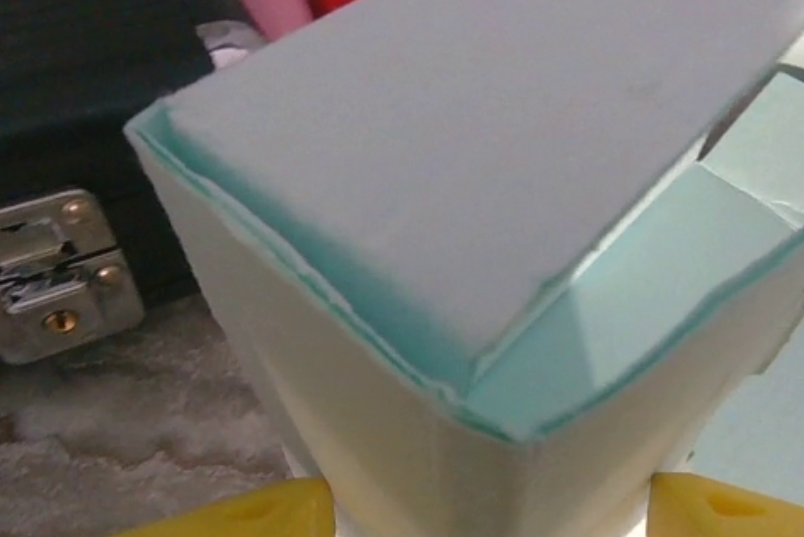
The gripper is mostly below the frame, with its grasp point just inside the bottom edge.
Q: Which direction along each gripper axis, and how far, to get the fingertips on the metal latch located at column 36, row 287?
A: 81 mm to the left, 16 mm up, 35 mm forward
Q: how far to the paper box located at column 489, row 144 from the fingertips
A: 58 mm
